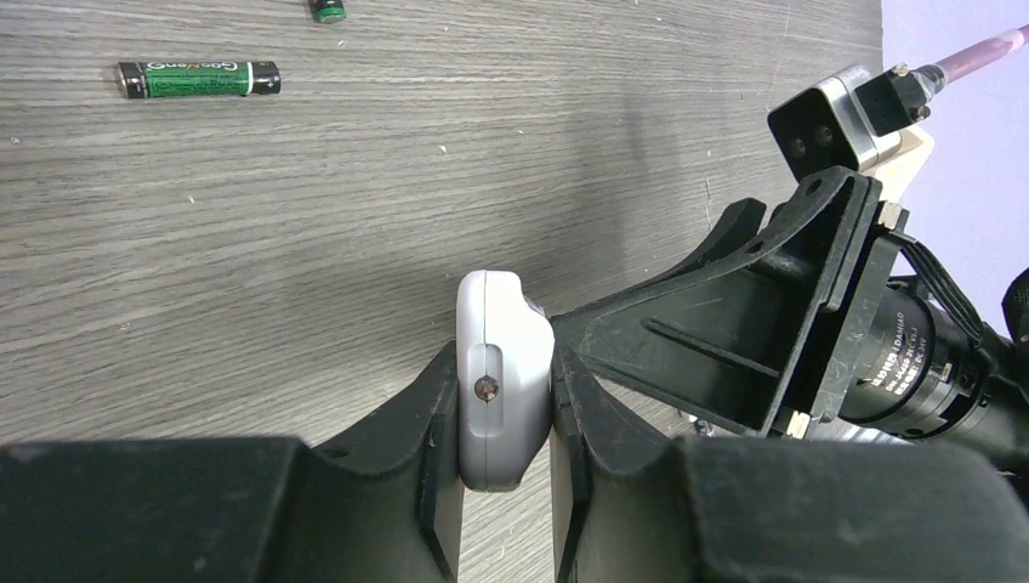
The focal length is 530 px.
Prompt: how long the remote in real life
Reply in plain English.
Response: In the real world, the longest dimension of the remote is about 4.7 cm.

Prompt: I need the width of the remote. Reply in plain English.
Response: The real width of the remote is roughly 1.9 cm.

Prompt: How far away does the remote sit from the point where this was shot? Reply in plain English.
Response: Relative to the camera, the remote sits at a depth of 10.9 cm.

